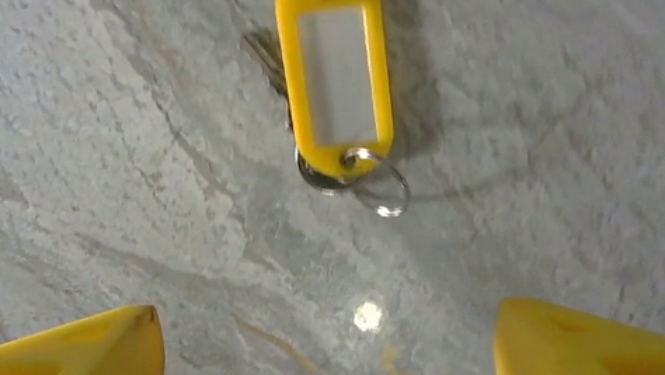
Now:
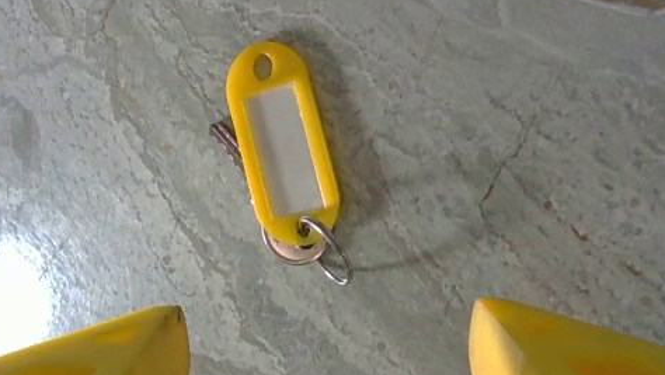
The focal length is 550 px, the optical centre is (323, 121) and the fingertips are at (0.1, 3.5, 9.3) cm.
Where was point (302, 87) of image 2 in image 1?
[372, 13]
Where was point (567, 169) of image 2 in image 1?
[613, 128]
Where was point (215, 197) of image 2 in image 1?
[232, 115]
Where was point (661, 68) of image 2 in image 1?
out of view
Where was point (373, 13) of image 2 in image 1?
out of view
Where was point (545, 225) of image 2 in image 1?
[580, 173]
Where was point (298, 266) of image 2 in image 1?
[327, 193]
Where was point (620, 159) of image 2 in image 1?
[659, 125]
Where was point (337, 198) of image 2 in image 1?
[391, 134]
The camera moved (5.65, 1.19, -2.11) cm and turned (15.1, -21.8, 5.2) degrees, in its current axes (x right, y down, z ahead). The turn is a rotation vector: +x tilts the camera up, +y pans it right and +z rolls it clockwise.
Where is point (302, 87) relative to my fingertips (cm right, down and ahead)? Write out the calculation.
In image 1: (372, 13)
Lens distortion: small
Corrected for the turn = (372, 13) rotated by (-15.1, 21.8, -5.2) degrees = (595, 143)
Disparity in x = 595 - 302 = 293 px
Pixels from centre = 595 - 323 = 272 px
Depth = (focal length · move right - pixels from centre · move ahead) / disparity = (550 · 5.65 - 272 · (-2.11)) / 293 = (3107.5 - (-573.92)) / 293 = 3681.42 / 293 = 12.6 cm
Right of the camera = (x - centre x) · depth / focal length = (302 - 323) · 12.6 / 550 = -0.5 cm
Down from the camera = (y - centre y) · depth / focal length = (87 - 121) · 12.6 / 550 = -0.8 cm
Offset = (right, down, depth) - fingertips = (-0.5, -0.8, 12.6) - (0.1, 3.5, 9.3) = (-0.6, -4.3, 3.3) cm
If I closed now, would that point be between the fingertips? no
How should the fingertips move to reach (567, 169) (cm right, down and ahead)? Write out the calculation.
In image 1: (613, 128)
Lens distortion: small
Corrected for the turn = (613, 128) rotated by (-15.1, 21.8, -5.2) degrees = (1000, 259)
Disparity in x = 1000 - 567 = 433 px
Pixels from centre = 1000 - 323 = 677 px
Depth = (focal length · move right - pixels from centre · move ahead) / disparity = (550 · 5.65 - 677 · (-2.11)) / 433 = (3107.5 - (-1428.47)) / 433 = 4535.97 / 433 = 10.5 cm
Right of the camera = (x - centre x) · depth / focal length = (567 - 323) · 10.5 / 550 = 4.7 cm
Down from the camera = (y - centre y) · depth / focal length = (169 - 121) · 10.5 / 550 = 0.9 cm
Offset = (right, down, depth) - fingertips = (4.7, 0.9, 10.5) - (0.1, 3.5, 9.3) = (4.6, -2.6, 1.2) cm
If I closed now, would that point be between the fingertips? no
